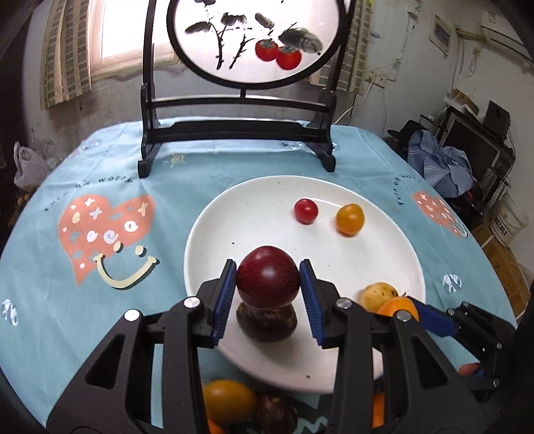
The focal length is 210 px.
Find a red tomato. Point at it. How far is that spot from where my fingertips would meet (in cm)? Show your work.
Where the fingertips would meet: pixel (266, 265), depth ≈ 13.1 cm
Red tomato: pixel (306, 211), depth ≈ 24.3 cm
Forward = object depth - fingertip depth = 24.3 - 13.1 = 11.2 cm
Right of the fingertips ≈ 4.8 cm
Down from the fingertips ≈ -3.5 cm
Total distance = √(forward² + right² + down²) = √(11.2² + 4.8² + (-3.5)²) = 12.7 cm
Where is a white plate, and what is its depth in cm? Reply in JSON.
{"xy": [251, 216], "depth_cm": 24.4}
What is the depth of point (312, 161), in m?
0.392
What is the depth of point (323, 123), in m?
0.378
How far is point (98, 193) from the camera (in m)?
0.229
